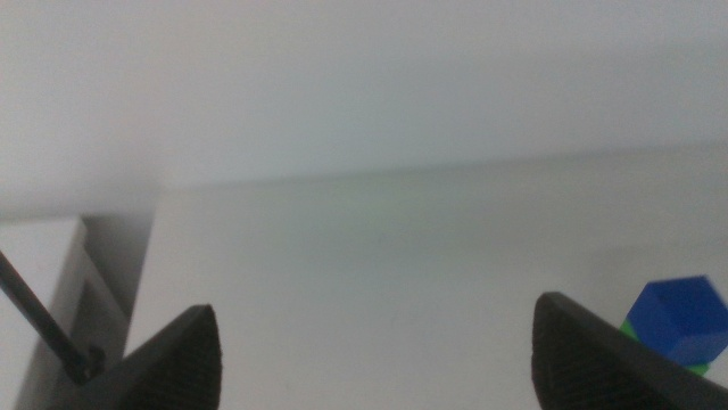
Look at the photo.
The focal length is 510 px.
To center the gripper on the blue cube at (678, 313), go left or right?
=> Right
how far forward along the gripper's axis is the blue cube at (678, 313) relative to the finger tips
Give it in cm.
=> 23.2 centimeters
